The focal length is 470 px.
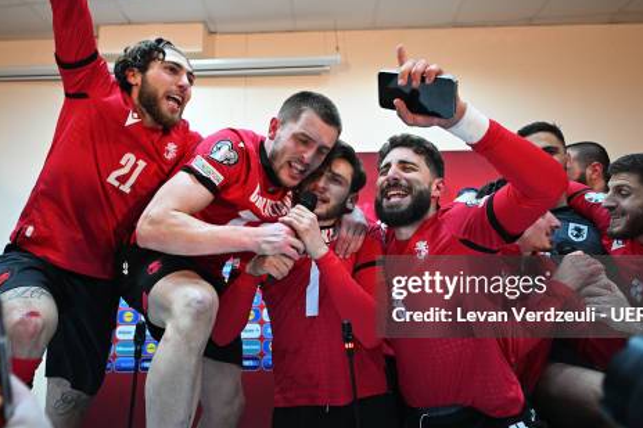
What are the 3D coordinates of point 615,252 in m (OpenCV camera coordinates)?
(1.23, 0.16, 2.03)

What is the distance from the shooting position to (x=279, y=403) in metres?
1.68

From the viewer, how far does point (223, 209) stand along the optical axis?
1.60 m

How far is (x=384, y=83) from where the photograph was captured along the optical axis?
1430 millimetres

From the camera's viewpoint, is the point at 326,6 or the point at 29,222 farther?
the point at 326,6

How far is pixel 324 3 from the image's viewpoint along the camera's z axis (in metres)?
3.70

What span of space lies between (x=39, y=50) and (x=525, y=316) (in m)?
4.45

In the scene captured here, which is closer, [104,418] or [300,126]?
[300,126]

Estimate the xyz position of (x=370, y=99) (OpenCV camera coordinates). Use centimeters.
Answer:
(41, -97, 393)

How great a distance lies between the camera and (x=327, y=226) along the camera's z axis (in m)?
1.88

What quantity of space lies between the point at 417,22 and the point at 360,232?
9.30ft

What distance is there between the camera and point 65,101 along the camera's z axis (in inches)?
70.7

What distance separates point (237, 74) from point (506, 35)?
7.63 ft

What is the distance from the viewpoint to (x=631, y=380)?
52 cm

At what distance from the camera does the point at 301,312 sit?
1731 millimetres

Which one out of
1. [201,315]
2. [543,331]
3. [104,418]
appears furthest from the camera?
[104,418]

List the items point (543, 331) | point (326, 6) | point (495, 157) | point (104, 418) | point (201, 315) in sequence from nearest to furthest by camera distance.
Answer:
point (201, 315) < point (495, 157) < point (543, 331) < point (104, 418) < point (326, 6)

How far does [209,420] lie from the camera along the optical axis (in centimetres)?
169

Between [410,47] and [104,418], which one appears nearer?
[104,418]

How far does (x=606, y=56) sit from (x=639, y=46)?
301 mm

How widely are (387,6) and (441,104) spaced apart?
272cm

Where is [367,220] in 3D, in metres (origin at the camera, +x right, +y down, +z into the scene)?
(0.20, 0.03, 2.02)

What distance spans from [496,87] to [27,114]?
402 cm
